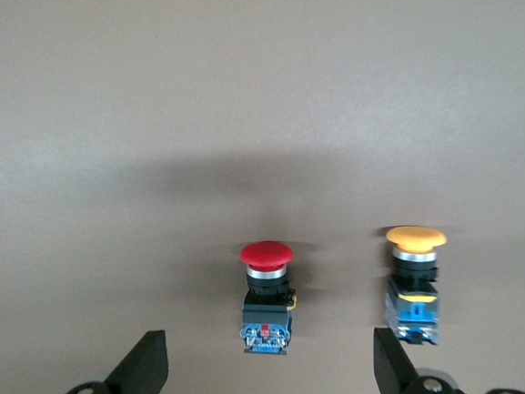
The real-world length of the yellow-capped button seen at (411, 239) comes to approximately 3.6 centimeters.
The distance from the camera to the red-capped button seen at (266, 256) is 24.2 centimeters.
